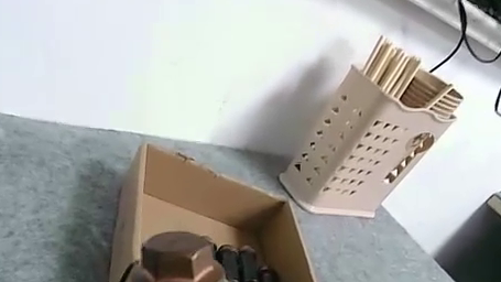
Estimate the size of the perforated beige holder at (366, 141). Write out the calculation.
Physical span ≈ 15.5 cm
Edges: (324, 212), (398, 100)
Span in pixels = sqrt((398 - 324)^2 + (212 - 100)^2) = 134 px
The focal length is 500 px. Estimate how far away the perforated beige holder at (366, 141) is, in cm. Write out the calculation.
Distance from the camera = focal length * physical span / span in pixels = 500 * 15.5 / 134 = 57.8 cm
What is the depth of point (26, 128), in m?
0.443
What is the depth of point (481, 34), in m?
0.634
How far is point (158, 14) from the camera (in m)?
0.454
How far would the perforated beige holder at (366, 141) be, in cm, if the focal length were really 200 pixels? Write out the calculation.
Distance from the camera = focal length * physical span / span in pixels = 200 * 15.5 / 134 = 23.1 cm
